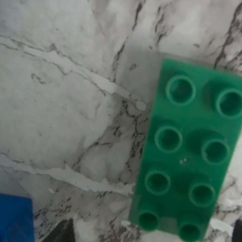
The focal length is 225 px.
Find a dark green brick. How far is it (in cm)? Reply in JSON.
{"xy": [193, 148], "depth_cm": 7.7}
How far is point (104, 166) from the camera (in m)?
0.103
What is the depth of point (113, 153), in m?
0.101
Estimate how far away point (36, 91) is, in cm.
9.6
